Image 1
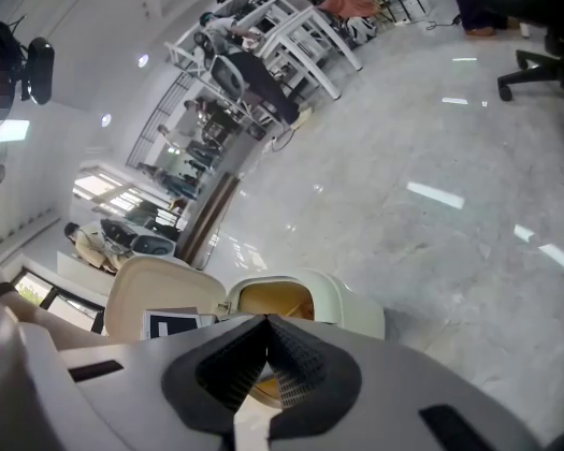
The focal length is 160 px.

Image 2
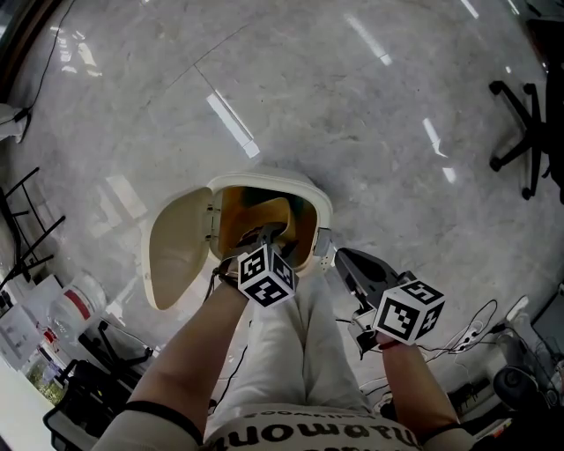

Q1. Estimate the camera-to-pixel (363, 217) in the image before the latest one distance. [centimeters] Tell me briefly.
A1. Roughly 62 cm.

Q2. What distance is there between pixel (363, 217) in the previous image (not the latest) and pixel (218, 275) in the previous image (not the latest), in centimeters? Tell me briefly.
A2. It comes to 128 cm.

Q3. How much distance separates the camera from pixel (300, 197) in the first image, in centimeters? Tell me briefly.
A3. Close to 100 cm.

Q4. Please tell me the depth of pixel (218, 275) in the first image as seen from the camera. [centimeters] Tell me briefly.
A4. Roughly 138 cm.

